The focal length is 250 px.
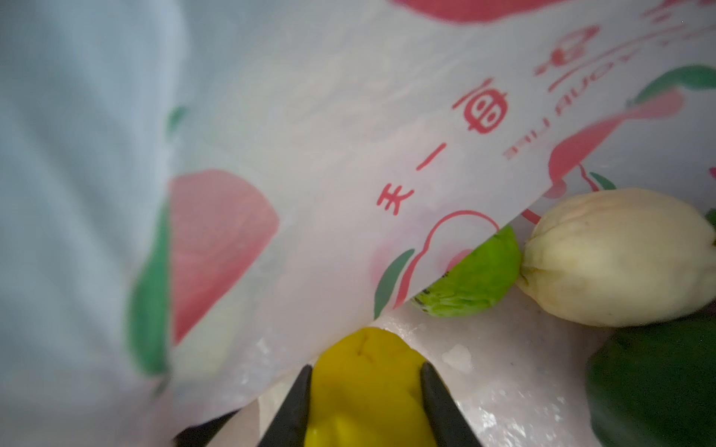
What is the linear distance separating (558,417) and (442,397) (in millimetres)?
137

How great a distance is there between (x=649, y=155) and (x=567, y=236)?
0.373 ft

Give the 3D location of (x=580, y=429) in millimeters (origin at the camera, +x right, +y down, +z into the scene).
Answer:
(128, 109, 148)

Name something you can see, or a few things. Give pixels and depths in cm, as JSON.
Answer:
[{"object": "yellow lemon", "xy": [368, 406], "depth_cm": 7.6}]

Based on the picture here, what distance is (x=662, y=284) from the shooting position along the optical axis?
11.2cm

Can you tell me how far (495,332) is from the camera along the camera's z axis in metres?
0.178

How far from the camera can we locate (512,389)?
0.166 metres

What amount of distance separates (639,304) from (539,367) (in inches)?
2.76

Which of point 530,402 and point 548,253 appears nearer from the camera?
point 548,253

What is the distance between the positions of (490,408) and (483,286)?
0.295 ft

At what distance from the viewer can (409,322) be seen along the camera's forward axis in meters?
0.203

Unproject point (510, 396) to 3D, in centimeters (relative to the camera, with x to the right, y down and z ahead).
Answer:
(9.6, 10.0, 16.6)

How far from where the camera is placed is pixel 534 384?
0.533 ft

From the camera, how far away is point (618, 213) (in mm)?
117

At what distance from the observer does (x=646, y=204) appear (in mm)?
115

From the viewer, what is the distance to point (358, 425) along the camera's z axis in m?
0.073

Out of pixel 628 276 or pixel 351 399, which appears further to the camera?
pixel 628 276

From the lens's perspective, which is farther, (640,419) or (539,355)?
(539,355)
